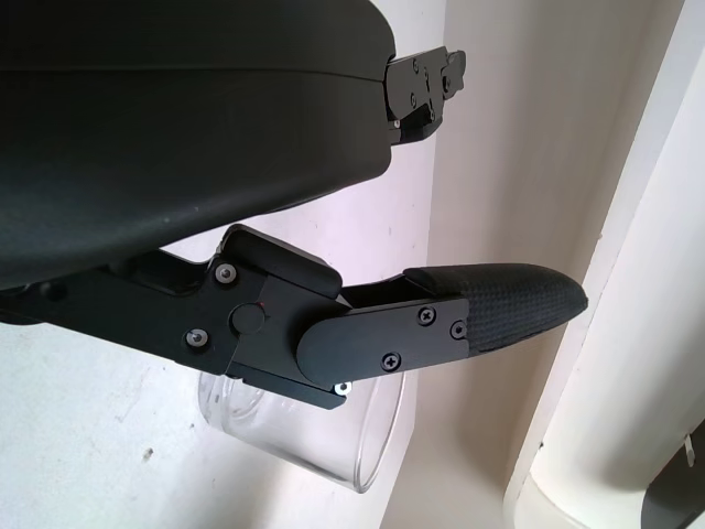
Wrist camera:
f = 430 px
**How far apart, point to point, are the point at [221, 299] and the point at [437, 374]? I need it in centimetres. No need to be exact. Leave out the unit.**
75

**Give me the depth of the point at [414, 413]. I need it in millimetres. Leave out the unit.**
837

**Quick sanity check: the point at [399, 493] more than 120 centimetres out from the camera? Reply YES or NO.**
NO

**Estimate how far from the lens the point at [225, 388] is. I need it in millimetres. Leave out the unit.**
243

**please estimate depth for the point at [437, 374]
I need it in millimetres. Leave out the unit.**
785

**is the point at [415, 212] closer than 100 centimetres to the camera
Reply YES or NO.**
YES

